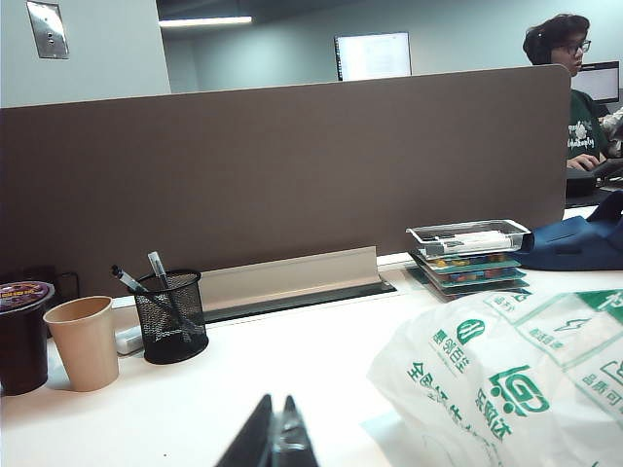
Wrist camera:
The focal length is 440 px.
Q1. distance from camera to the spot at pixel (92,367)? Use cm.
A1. approximately 51.5 cm

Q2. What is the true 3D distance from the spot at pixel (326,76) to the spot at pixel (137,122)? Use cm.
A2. approximately 442.0 cm

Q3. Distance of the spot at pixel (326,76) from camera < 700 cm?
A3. yes

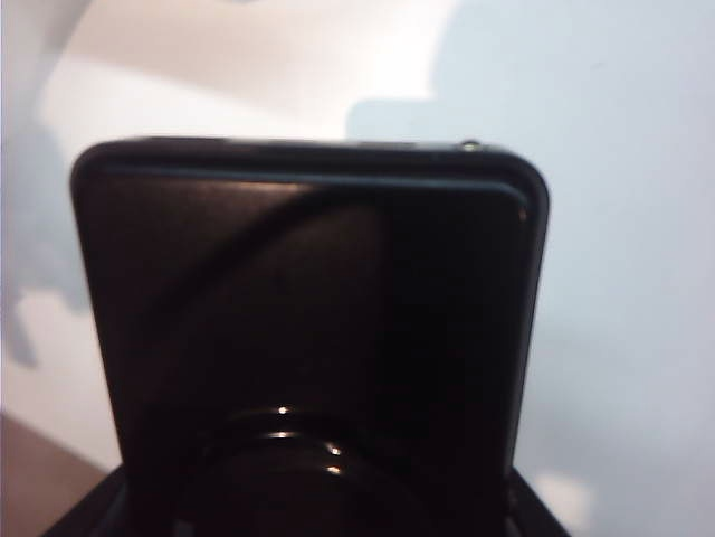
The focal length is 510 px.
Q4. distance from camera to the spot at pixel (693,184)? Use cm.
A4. approximately 14.7 cm

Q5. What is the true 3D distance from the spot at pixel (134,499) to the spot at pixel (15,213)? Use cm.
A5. approximately 20.3 cm

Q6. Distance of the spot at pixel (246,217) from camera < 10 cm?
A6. yes

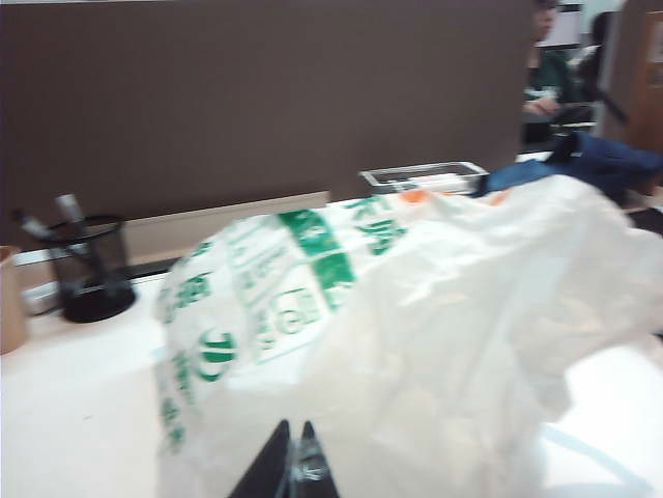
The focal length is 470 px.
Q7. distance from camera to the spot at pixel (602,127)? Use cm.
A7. approximately 92.2 cm

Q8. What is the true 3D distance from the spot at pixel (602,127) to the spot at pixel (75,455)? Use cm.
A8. approximately 99.1 cm

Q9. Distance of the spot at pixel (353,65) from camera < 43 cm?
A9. no

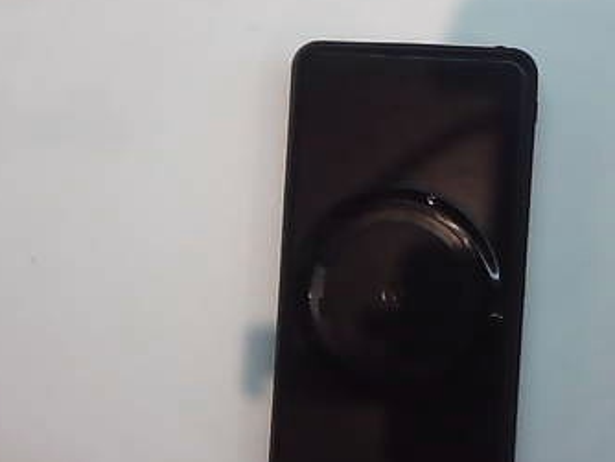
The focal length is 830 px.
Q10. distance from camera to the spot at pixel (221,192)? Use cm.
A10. approximately 26.1 cm

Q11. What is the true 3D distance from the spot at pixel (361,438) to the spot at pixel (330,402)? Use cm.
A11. approximately 1.3 cm

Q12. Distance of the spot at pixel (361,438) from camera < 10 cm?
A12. no

